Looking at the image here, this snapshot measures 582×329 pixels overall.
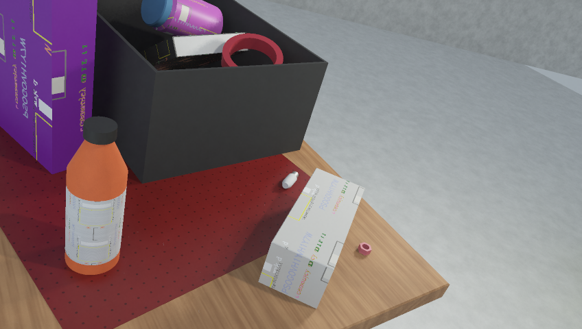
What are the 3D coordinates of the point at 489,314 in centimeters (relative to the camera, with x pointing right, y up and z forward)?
(65.8, -49.6, 157.7)

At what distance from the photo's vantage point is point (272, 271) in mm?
554

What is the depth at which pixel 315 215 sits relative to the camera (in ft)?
1.95

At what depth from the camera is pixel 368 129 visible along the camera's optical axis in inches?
98.39

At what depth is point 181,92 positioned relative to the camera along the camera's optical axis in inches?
24.23

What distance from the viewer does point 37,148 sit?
63.2 centimetres

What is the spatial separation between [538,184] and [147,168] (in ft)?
7.80

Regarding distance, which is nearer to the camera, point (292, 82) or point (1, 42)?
point (1, 42)

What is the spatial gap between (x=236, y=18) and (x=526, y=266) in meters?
1.54

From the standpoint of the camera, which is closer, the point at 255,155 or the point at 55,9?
the point at 55,9

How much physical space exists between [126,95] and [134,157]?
0.282 ft

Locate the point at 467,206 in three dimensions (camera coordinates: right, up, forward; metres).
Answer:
(0.786, -0.188, 2.118)

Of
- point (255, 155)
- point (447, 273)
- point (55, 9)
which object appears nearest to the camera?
point (55, 9)

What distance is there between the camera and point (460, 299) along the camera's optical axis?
159.7cm

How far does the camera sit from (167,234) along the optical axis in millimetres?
595

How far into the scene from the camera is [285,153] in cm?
83.5

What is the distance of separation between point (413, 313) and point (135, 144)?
3.725 ft
